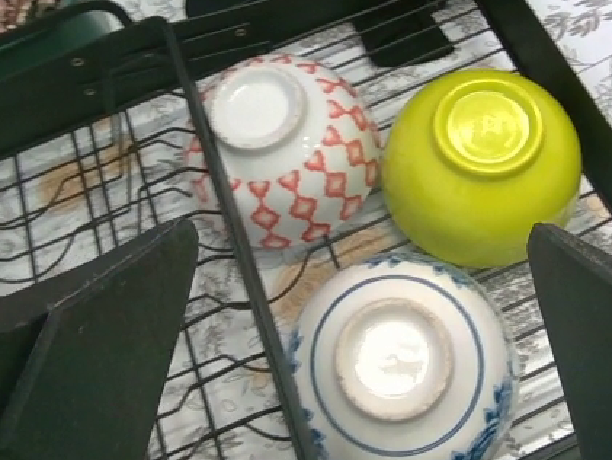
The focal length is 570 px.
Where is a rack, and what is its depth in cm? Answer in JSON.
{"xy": [31, 194], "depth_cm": 36.5}
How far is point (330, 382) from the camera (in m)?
0.239
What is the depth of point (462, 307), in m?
0.255
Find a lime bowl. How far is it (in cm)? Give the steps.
Position in the image: (483, 150)
Edges: (383, 168), (580, 168)
Apparent size = 580 - 383 = 197 px
Physical size: about 10.0 cm
Depth = focal length * physical size / apparent size = 570 * 10.0 / 197 = 28.9 cm
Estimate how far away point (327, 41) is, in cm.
40.3
